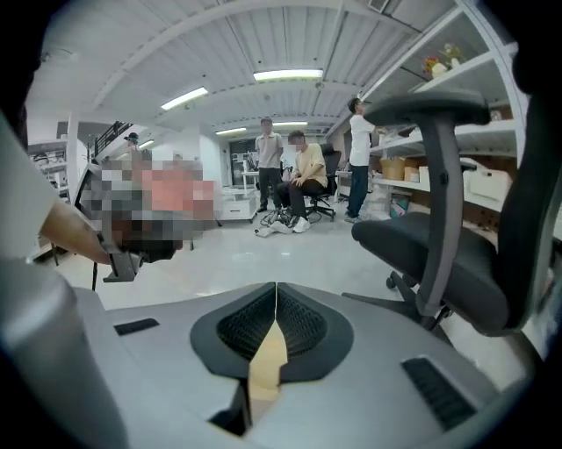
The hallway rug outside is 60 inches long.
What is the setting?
A bright indoor workshop or lab
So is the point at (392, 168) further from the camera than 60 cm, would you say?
Yes.
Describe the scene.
A wide fisheye view shows a bright indoor workspace with a white ceiling and shelves along the right. Several people are in the background, one of them seated, and a black office chair stands close by on the right. A gripper fills the bottom of the view, and part of the left side is pixelated.
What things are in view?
There are office chairs, shelves with boxes, ceiling lights, several people, a white drawer unit and a gripper.
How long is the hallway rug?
60 inches
